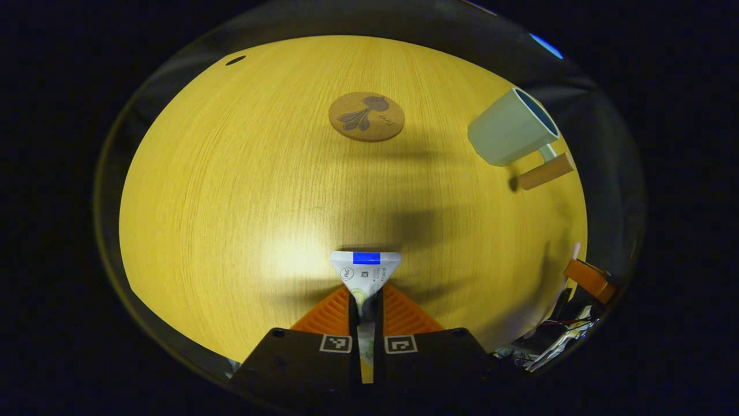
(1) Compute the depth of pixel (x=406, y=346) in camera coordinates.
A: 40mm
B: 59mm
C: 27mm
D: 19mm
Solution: B
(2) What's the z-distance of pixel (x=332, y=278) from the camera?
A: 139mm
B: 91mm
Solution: A
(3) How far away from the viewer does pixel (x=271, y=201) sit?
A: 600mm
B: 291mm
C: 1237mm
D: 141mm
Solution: D
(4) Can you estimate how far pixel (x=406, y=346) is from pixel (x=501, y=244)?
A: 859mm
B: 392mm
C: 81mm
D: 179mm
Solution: D
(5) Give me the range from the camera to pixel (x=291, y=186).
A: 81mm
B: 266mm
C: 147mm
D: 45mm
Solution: C
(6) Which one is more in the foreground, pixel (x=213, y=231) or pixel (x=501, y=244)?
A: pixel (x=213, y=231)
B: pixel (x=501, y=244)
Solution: A
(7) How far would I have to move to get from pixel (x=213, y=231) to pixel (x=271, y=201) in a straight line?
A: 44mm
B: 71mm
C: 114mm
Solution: B
